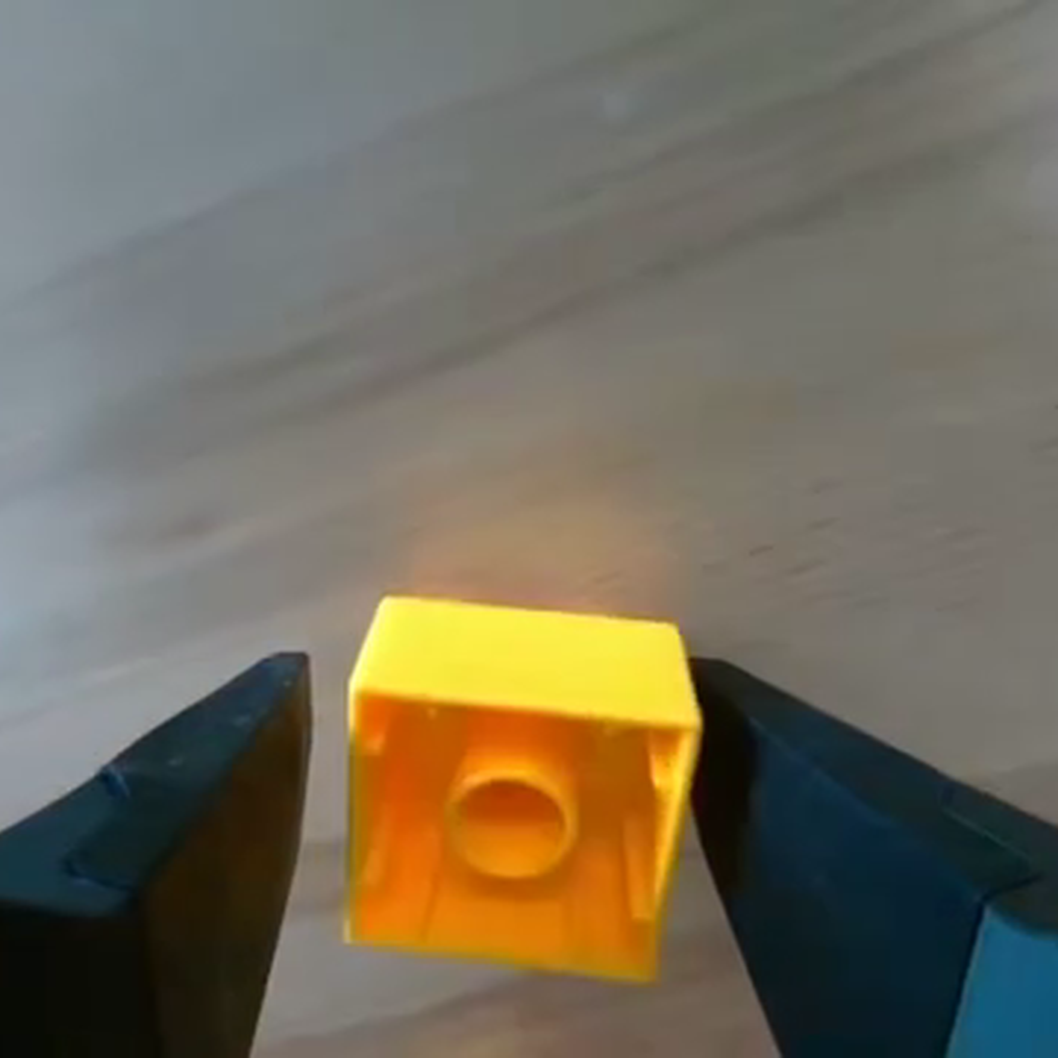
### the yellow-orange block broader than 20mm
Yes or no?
yes

